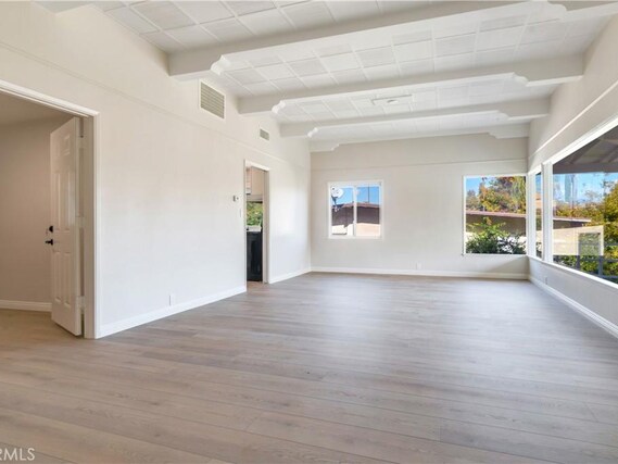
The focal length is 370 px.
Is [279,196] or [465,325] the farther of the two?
[279,196]

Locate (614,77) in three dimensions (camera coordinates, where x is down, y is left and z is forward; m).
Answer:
(-1.49, -2.94, 3.57)

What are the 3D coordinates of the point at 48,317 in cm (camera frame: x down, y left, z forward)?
(104, 316, 440)

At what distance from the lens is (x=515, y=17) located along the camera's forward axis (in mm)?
3684

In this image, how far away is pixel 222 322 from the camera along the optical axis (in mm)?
4159

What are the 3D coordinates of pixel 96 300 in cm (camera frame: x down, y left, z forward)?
(66, 206, 352)

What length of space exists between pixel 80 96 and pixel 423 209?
6.83m

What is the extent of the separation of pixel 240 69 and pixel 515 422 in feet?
15.4

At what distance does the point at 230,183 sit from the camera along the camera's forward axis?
5714 mm

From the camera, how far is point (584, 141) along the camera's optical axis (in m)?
4.49

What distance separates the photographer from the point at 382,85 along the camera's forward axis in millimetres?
5123

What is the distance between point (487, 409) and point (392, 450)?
2.44 ft

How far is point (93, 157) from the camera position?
350 cm

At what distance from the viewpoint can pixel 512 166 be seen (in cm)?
771

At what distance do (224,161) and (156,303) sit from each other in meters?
2.35

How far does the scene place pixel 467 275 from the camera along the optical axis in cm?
795

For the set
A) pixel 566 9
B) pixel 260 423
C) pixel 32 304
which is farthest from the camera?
pixel 32 304

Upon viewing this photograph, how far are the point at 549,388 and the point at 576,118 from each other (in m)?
3.76

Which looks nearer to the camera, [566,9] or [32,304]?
[566,9]

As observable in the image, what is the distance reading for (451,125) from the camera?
743 cm

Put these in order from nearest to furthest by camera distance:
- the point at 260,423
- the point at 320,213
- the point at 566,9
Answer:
the point at 260,423 → the point at 566,9 → the point at 320,213

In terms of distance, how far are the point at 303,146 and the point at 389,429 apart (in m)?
7.40
